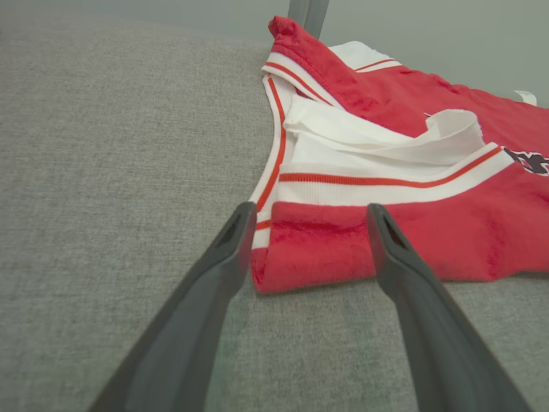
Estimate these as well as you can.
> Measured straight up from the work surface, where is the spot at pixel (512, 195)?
Relative to the work surface, the height of the spot at pixel (512, 195) is 0.016m.
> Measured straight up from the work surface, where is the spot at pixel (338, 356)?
The spot at pixel (338, 356) is 0.000m above the work surface.
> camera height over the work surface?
The camera is 0.116m above the work surface.
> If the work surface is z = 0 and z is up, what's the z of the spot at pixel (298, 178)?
Relative to the work surface, the height of the spot at pixel (298, 178) is 0.024m.
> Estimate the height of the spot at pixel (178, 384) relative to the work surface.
Measured up from the work surface, the spot at pixel (178, 384) is at 0.046m.
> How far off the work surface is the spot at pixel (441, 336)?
Measured up from the work surface, the spot at pixel (441, 336) is at 0.059m.
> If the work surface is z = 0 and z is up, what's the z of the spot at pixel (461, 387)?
Relative to the work surface, the height of the spot at pixel (461, 387) is 0.063m.
